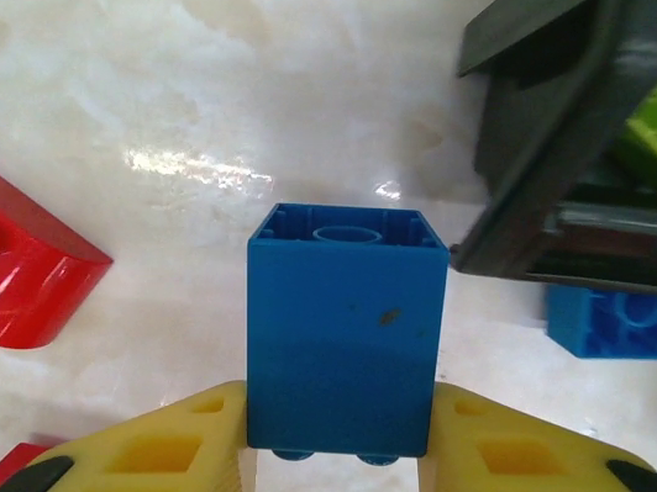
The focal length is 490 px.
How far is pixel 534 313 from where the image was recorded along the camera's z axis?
0.488ft

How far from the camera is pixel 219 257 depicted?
5.59 inches

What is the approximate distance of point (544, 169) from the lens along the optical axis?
0.080m

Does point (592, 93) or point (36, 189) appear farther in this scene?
point (36, 189)

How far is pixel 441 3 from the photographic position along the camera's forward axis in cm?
13.3

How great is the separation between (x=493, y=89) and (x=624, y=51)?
0.074 m

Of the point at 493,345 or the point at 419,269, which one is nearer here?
the point at 419,269

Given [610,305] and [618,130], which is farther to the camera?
[610,305]

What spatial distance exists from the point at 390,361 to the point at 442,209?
2.83 inches

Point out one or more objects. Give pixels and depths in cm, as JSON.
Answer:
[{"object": "held blue brick", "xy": [345, 327], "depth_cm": 8.1}]

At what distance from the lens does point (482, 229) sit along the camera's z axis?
100mm

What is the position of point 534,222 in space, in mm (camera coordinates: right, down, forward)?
(40, -5, 93)

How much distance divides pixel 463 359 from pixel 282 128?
3.48 inches

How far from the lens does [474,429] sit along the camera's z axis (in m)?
0.073

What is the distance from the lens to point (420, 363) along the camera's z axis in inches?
3.20

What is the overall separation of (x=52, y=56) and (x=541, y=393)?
6.89 inches

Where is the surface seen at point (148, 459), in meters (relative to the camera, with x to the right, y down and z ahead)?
(-0.026, 0.031, 0.072)

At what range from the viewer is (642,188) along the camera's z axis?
136 mm
